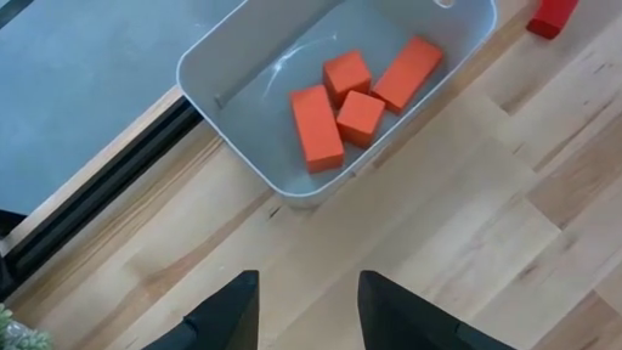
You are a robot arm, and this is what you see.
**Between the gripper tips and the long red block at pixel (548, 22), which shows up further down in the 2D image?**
The gripper tips are further down in the 2D image.

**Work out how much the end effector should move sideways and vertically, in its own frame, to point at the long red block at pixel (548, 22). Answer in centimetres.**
Go 21.0cm right and 10.1cm up.

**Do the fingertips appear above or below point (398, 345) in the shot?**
The fingertips appear above point (398, 345) in the shot.

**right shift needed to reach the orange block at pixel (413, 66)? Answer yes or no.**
yes

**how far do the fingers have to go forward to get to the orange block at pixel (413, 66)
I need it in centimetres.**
It's 24.8cm.

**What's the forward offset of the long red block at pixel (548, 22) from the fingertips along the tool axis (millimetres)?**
About 261mm.

